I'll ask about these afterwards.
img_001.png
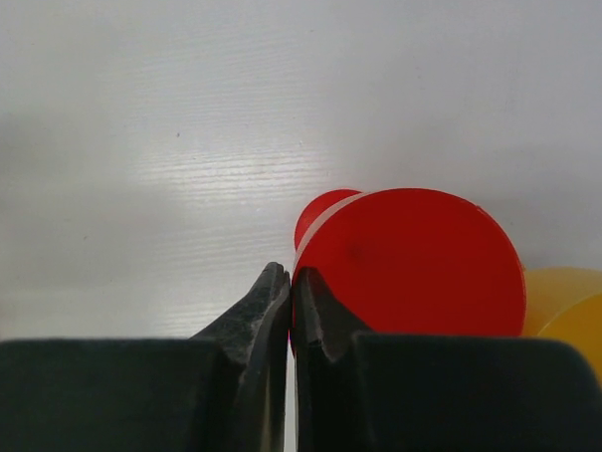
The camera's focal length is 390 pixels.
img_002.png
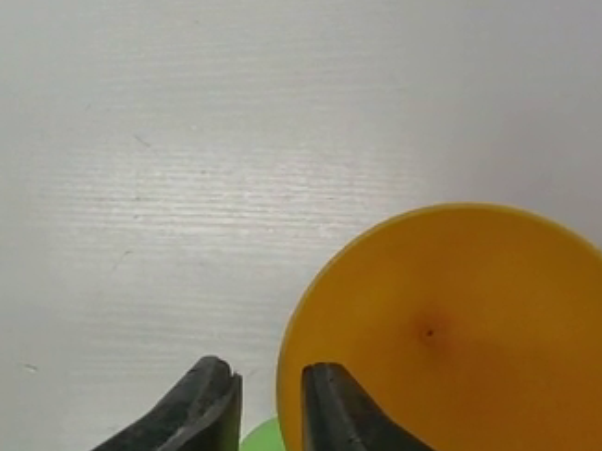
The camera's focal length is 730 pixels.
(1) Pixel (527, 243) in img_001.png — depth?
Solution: Roughly 29.1 centimetres.
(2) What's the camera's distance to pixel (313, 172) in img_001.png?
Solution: Roughly 30.0 centimetres.
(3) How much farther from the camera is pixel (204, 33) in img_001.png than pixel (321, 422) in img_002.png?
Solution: 19.3 centimetres.
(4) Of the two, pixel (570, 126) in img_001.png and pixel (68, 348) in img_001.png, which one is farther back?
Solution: Pixel (570, 126) in img_001.png.
